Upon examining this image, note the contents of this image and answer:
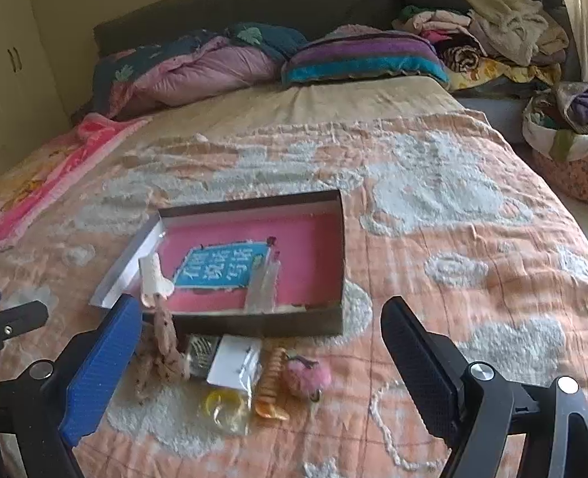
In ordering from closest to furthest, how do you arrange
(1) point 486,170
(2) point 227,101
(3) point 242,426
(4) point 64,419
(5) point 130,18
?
1. (4) point 64,419
2. (3) point 242,426
3. (1) point 486,170
4. (2) point 227,101
5. (5) point 130,18

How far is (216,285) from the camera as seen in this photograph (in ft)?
1.36

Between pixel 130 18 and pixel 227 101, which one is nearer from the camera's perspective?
pixel 227 101

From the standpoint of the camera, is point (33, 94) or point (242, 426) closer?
point (242, 426)

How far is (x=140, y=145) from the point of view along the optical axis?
98.4 cm

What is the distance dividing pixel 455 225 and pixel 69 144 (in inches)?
61.05

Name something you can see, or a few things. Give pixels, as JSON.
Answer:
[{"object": "clear packet", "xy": [234, 360]}]

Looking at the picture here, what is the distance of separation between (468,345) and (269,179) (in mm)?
452

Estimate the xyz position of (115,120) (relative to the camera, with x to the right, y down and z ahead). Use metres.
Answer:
(-0.820, -0.541, 1.351)

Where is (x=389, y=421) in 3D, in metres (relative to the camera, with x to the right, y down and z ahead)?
(0.084, 0.155, 0.252)

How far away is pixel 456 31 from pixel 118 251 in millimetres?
1650

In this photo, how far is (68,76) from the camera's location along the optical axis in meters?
2.22

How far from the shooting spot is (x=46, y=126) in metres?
2.25

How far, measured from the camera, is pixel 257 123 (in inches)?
36.92

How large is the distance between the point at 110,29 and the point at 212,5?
0.83 meters

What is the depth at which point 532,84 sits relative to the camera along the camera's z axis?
49.18 inches

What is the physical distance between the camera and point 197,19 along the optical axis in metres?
1.83

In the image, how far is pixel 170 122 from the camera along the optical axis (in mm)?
1187
